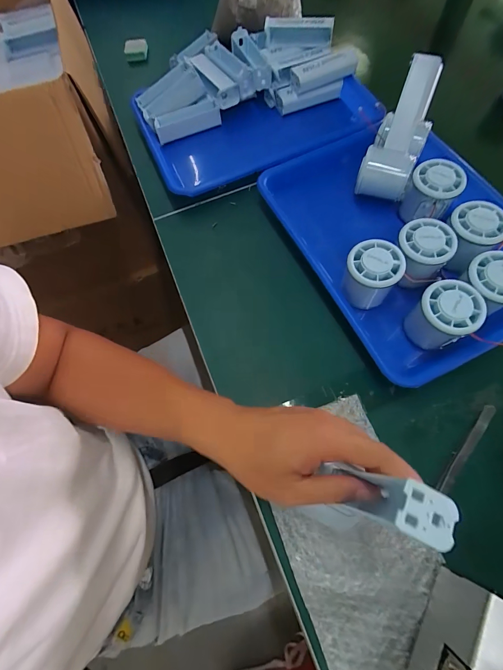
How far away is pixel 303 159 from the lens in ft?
1.527

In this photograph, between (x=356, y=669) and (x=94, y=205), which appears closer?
(x=356, y=669)

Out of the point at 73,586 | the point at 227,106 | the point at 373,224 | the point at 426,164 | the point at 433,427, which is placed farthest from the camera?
the point at 227,106

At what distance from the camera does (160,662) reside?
0.824 meters

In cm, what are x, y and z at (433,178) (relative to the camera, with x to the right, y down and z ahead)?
(21.1, -18.1, 37.8)

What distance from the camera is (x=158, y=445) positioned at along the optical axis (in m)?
0.462

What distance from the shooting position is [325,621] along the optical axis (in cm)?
27.0

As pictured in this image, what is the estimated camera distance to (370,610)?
26.8cm

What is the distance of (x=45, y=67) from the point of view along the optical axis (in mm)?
570

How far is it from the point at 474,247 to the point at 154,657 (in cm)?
113.7

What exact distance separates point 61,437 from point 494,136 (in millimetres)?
793

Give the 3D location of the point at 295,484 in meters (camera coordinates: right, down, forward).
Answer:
(0.031, 0.104, 0.228)

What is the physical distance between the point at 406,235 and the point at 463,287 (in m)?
0.080

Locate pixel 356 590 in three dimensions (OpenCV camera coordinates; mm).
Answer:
(87, 212, 271)

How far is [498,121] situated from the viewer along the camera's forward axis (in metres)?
0.555

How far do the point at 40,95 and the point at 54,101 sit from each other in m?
0.016

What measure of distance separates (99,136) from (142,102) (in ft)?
0.304

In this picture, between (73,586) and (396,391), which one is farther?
(396,391)

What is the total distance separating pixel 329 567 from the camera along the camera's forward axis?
281 mm

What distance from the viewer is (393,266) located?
1.095 feet

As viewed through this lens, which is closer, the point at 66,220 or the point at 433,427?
the point at 433,427

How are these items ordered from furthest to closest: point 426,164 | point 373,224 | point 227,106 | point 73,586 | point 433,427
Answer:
point 227,106
point 373,224
point 426,164
point 433,427
point 73,586

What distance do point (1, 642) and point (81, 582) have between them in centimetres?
7.1
